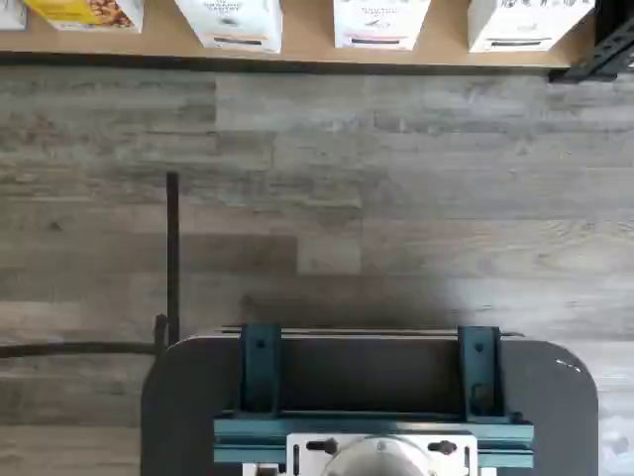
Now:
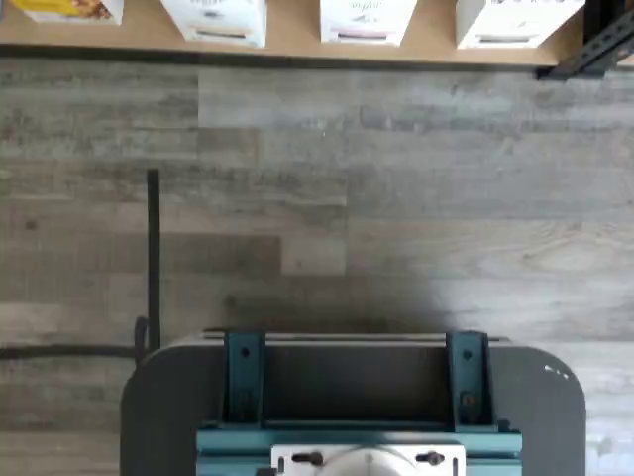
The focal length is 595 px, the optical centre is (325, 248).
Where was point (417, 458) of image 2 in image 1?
[429, 447]
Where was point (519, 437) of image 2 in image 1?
[531, 428]
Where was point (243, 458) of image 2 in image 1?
[259, 446]
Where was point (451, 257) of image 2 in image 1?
[465, 257]
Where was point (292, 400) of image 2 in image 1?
[307, 391]
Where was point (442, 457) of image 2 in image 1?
[454, 446]
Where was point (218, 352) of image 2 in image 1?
[234, 344]
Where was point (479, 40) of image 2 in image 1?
[491, 43]
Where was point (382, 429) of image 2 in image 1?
[395, 419]
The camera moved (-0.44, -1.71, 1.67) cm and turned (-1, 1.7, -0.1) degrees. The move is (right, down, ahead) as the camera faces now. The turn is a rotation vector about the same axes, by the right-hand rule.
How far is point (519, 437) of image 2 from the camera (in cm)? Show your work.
Same point in image 1: (531, 428)
Lens distortion: small
Without the rotation = (531, 428) rotated by (1, -1.7, 0.1) degrees = (510, 415)
Disparity in y = 415 - 437 = -22 px
Pixels from centre = 415 - 248 = 167 px
Depth = (focal length · move down - pixels from centre · move ahead) / disparity = (595 · (-1.71) - 167 · 1.67) / (-22) = (-1017.45 - 278.89) / (-22) = -1296.34 / (-22) = 58.9 cm
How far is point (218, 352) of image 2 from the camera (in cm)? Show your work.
Same point in image 1: (234, 344)
Lens distortion: small
Without the rotation = (234, 344) rotated by (1, -1.7, 0.1) degrees = (216, 334)
Disparity in y = 334 - 352 = -18 px
Pixels from centre = 334 - 248 = 86 px
Depth = (focal length · move down - pixels from centre · move ahead) / disparity = (595 · (-1.71) - 86 · 1.67) / (-18) = (-1017.45 - 143.62) / (-18) = -1161.07 / (-18) = 64.5 cm
